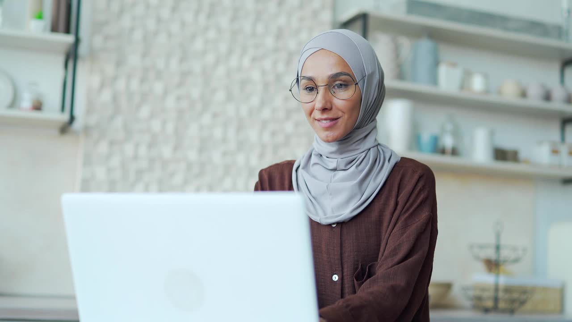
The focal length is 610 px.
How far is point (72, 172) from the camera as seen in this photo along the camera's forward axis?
2.33 m

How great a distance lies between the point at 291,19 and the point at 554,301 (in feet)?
5.64

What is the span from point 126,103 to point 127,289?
1.77m

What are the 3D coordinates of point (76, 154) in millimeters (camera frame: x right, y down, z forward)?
(-803, -27, 2342)

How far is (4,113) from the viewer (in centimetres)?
211

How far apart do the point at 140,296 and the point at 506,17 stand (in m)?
2.76

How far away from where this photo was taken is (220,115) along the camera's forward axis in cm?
250

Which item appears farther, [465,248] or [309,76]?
[465,248]

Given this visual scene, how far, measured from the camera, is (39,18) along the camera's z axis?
2213 millimetres

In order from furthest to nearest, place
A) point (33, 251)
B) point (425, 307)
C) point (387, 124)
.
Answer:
point (387, 124) → point (33, 251) → point (425, 307)

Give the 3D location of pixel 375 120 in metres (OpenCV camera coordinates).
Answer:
(0.18, -0.08, 1.20)

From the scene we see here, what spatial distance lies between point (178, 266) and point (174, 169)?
5.90ft

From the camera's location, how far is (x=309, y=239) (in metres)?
0.58

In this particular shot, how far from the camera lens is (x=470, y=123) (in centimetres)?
293

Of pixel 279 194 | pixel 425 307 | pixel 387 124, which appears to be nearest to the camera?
pixel 279 194

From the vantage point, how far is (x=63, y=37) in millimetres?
2189

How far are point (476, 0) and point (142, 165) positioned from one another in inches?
70.5

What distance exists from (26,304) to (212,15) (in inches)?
51.6

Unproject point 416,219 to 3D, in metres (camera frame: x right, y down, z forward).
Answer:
(0.22, 0.10, 1.02)

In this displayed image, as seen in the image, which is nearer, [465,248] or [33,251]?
[33,251]

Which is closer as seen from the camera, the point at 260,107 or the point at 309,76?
the point at 309,76

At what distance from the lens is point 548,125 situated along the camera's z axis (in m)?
3.08

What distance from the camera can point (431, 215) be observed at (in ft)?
3.35
